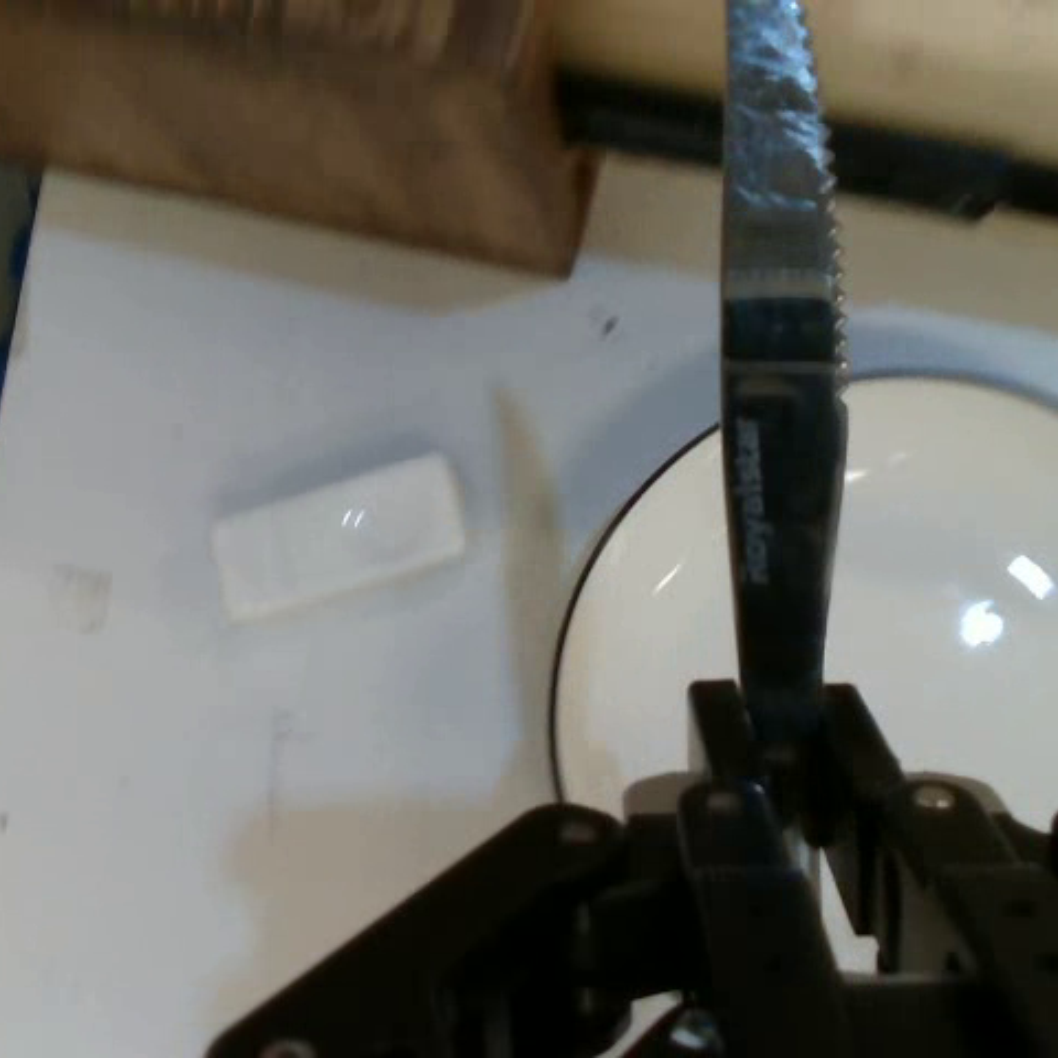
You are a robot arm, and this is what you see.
The width of the small white block is 3.2 cm.
Of the plate and the cabinet, nearest the camera position is the cabinet.
From the lens, the small white block is about 38.5 cm away.
The estimated depth of the knife from the camera is 15.4 cm.
